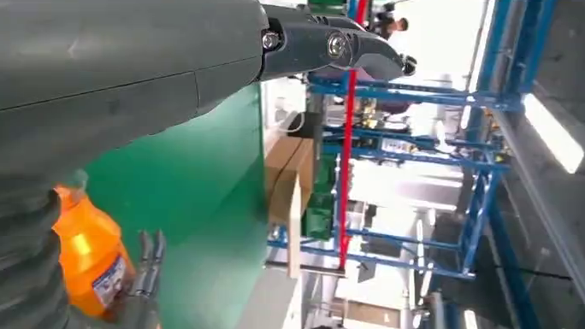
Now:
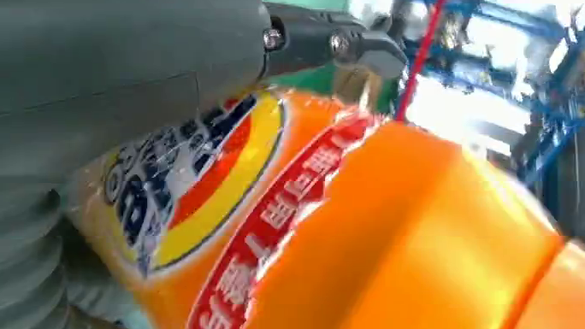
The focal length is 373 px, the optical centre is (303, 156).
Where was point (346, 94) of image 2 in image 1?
[281, 191]
